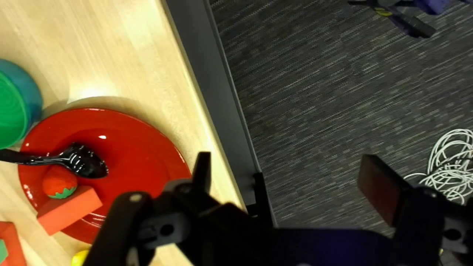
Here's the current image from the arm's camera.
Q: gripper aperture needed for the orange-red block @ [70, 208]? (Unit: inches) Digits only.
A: 1.5
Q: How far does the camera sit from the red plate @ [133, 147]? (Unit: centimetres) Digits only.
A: 40.0
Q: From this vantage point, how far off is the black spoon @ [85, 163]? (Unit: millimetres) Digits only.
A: 391
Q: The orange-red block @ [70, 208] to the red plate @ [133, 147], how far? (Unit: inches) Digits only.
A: 5.0
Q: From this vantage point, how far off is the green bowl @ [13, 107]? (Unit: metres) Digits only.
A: 0.367
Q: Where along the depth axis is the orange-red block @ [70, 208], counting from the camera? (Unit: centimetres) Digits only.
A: 39.7
